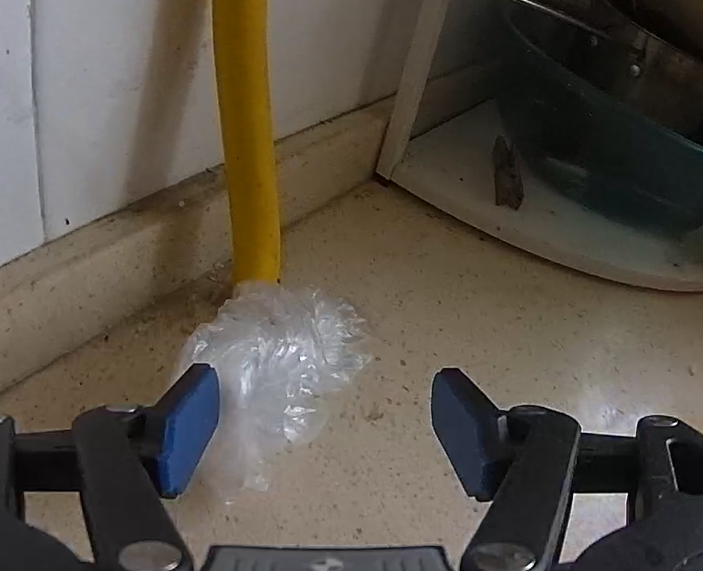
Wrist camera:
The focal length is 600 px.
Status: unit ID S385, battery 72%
**Could you estimate how far the teal basin at (604, 156) is from the camera? Report lengths in cm. Reply in plain English.**
Somewhere near 31.0 cm.

**I'd like to know which is nearer the camera: the point at (664, 260) or the point at (23, 179). Reply in plain English.**
Pretty sure it's the point at (23, 179).

**Checking: how far is the countertop at (483, 325) from my camera right now? Report lengths in cm. Reply in plain English.**
It's 27.4 cm away.

**Is it the white corner rack at (564, 237) or the yellow hose at (253, 2) that's farther from the camera? Reply in plain English.**
Probably the white corner rack.

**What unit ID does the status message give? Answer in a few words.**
Unit ID S385

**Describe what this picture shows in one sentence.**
An open gripper reaches over a speckled beige countertop where crumpled clear plastic lies at the bottom of a yellow hose, with a white corner rack holding a teal basin to the right.

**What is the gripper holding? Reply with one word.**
Nothing

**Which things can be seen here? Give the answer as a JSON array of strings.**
["yellow hose", "crumpled clear plastic", "speckled countertop", "white wall", "white corner rack", "teal basin", "metal bowl or pot", "small dark brown object", "gripper fingers"]

